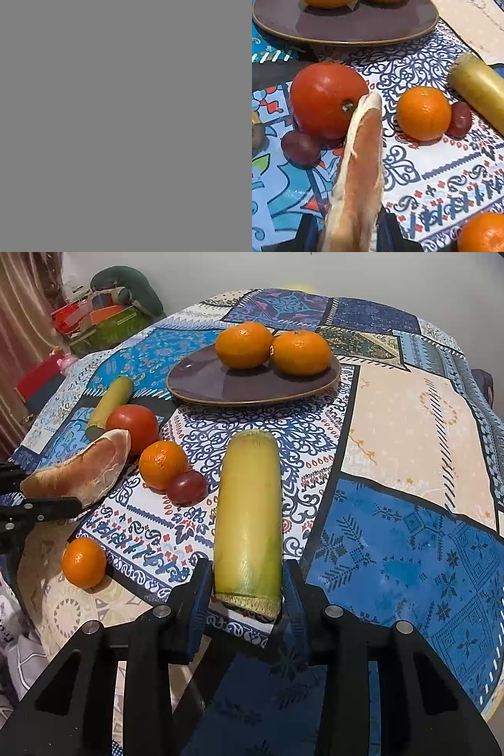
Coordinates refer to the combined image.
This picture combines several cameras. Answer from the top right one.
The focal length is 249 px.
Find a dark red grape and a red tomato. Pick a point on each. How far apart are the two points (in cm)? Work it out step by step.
Dark red grape: pixel (301, 148), depth ≈ 14.2 cm
Red tomato: pixel (327, 98), depth ≈ 13.3 cm
Difference in the image plane ≈ 3.2 cm
Depth difference = 14.2 - 13.3 = 0.9 cm
Distance = √(difference in the image plane² + depth difference²) = √(3.2² + 0.9²) = 3.3 cm
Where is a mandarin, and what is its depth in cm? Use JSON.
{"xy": [424, 114], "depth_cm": 14.7}
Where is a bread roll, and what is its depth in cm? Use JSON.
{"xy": [357, 188], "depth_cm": 11.0}
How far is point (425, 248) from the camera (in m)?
0.128
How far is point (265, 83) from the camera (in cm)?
17.6
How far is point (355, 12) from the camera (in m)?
0.233
